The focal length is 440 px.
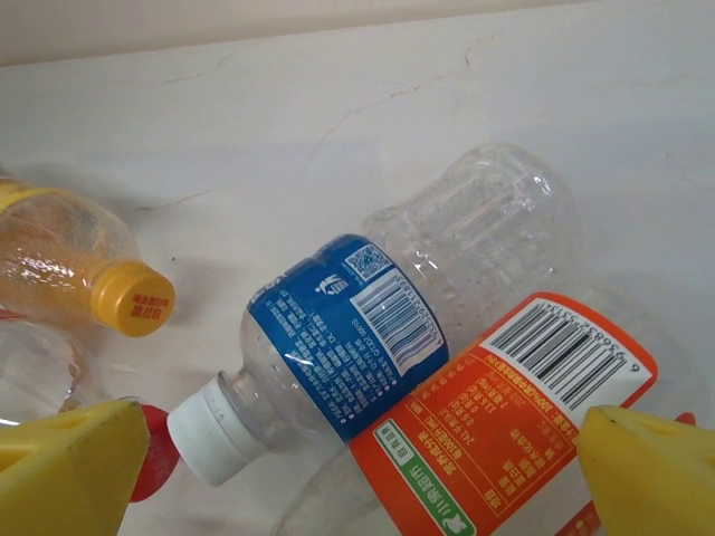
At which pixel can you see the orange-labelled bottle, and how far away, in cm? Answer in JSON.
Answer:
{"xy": [525, 413], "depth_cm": 10.9}

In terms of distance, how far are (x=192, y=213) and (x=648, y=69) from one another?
30.9 centimetres

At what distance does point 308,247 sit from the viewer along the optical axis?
238 mm

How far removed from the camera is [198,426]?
141mm

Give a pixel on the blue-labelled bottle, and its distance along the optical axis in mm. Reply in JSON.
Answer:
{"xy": [346, 335], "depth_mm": 133}

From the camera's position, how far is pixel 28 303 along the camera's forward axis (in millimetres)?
195

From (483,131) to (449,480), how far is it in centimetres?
22.7

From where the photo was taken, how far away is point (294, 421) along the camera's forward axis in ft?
0.495

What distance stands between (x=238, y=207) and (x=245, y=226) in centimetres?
1.9

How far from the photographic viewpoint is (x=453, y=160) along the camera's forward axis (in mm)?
262

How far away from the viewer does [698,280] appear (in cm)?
18.9

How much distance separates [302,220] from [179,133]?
0.152 meters

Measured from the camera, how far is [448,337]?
14.8cm

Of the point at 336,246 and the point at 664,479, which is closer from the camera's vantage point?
the point at 664,479

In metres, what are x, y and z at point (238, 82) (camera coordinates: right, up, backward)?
(-0.098, 0.157, -0.368)

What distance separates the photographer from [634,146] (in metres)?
0.245

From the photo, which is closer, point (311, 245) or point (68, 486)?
point (68, 486)

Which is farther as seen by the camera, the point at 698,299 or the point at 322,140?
the point at 322,140

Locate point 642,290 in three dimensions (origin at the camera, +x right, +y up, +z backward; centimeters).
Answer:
(12.6, -1.0, -19.0)
